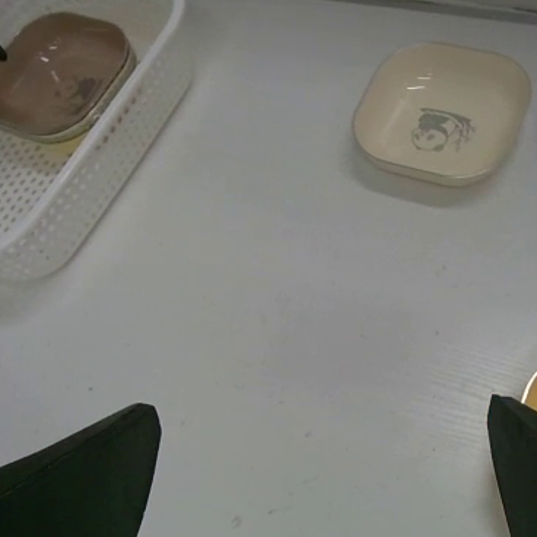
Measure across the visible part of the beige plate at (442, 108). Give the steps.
Actual size ≈ 14.4 cm
Edges: (365, 93), (518, 131)
Apparent size = √((518 − 365)² + (131 − 93)²) = 158 px
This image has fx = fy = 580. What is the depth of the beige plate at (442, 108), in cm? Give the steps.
Depth = focal length × actual size / apparent size = 580 × 14.4 / 158 = 52.9 cm
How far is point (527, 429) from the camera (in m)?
0.119
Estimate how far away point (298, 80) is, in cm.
58.6
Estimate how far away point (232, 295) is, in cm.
50.1
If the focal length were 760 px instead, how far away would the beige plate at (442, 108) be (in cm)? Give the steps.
Depth = focal length × actual size / apparent size = 760 × 14.4 / 158 = 69.3 cm
